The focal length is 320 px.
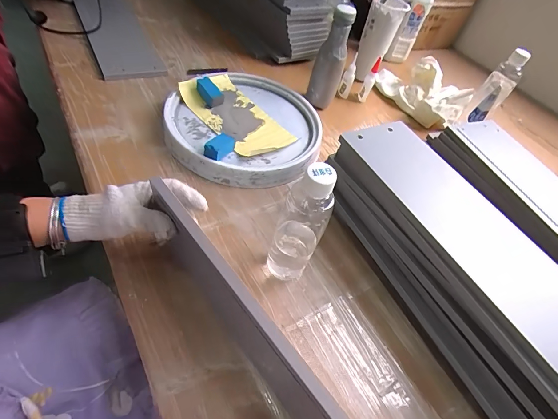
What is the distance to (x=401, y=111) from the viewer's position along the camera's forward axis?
80.3 cm

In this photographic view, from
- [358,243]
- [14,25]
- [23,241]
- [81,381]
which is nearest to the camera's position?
[23,241]

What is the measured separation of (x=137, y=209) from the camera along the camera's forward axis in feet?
1.178

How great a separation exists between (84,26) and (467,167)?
904 millimetres

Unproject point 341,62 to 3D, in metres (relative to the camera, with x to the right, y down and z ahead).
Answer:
(0.125, -0.297, 0.651)

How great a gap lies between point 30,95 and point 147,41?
0.301m

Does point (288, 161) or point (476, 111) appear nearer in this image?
point (288, 161)

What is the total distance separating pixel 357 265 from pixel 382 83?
0.542 metres

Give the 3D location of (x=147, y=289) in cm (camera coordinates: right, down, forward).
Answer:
(-16.5, 10.1, 39.9)

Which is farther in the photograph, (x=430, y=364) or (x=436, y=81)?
(x=436, y=81)

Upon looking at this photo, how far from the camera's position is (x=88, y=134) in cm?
55.0

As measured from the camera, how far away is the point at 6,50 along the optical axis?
64.0 centimetres

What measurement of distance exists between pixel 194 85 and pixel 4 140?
0.500 meters

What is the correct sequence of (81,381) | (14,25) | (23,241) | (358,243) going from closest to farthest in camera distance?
(23,241)
(81,381)
(358,243)
(14,25)

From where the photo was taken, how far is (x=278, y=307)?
42.4 centimetres

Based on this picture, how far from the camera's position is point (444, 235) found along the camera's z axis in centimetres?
58.8

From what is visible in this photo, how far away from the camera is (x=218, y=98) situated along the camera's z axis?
61.6cm

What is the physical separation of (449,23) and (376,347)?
108.8cm

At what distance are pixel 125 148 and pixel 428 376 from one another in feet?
1.852

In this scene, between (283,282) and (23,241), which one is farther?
(283,282)

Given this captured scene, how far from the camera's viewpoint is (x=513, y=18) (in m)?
1.086

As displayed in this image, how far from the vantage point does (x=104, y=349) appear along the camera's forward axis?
42.2cm

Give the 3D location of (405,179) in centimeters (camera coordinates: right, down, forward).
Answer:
(22.3, -5.3, 56.8)
